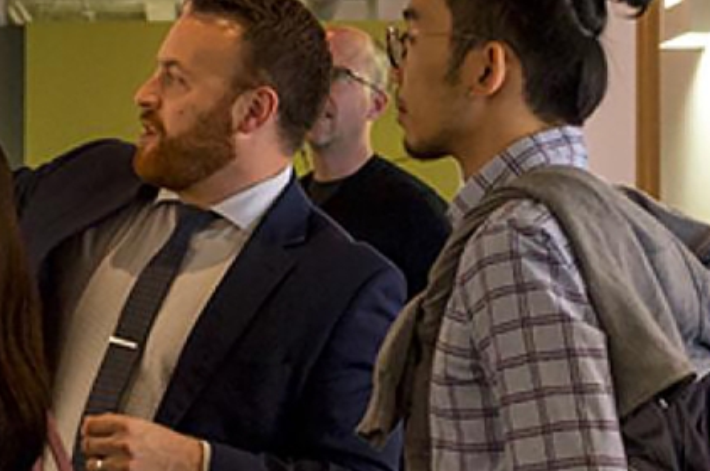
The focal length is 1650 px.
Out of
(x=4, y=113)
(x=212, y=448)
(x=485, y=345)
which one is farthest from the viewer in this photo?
(x=4, y=113)

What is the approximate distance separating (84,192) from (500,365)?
0.99 meters

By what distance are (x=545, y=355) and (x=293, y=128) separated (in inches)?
38.7

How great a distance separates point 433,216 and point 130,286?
1.22 meters

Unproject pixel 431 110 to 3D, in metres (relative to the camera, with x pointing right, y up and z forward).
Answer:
(0.09, 0.14, 1.89)

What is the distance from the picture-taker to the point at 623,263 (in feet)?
5.60

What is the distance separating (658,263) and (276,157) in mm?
859

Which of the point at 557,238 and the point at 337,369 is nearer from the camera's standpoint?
the point at 557,238

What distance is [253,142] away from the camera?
2.46 metres

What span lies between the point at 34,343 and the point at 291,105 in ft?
2.69

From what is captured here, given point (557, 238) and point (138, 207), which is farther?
point (138, 207)

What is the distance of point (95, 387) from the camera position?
227 centimetres

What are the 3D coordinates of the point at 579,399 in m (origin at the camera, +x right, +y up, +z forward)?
(0.22, -0.16, 1.62)

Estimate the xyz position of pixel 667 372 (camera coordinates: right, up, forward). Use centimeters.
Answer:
(31, -14, 166)

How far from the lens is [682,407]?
1.74m

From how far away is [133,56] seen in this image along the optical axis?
9.98 metres

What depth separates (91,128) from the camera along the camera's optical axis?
9.94 meters

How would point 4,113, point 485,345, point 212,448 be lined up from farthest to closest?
1. point 4,113
2. point 212,448
3. point 485,345

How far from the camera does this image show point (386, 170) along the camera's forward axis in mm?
3574

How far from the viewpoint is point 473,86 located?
1.86 m

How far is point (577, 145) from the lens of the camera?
1.87m

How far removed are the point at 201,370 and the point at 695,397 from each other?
0.74 metres

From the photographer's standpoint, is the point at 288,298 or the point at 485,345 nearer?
the point at 485,345
